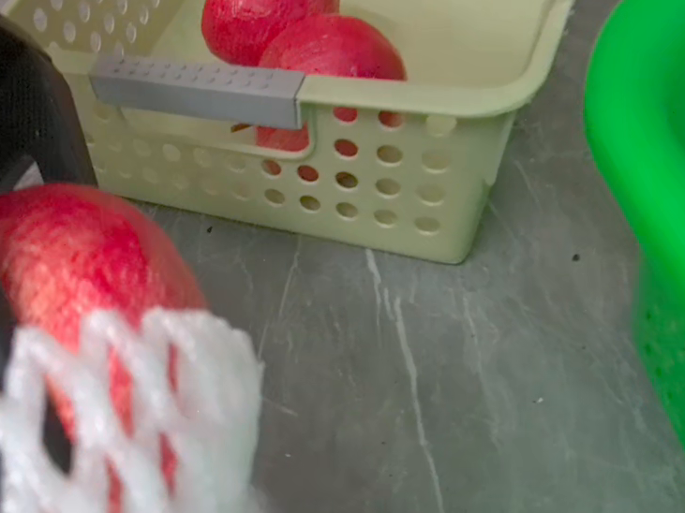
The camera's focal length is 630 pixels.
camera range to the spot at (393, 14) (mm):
367
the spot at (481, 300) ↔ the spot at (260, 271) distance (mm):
84
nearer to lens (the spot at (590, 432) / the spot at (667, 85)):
spot at (667, 85)
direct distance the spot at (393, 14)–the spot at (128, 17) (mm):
136
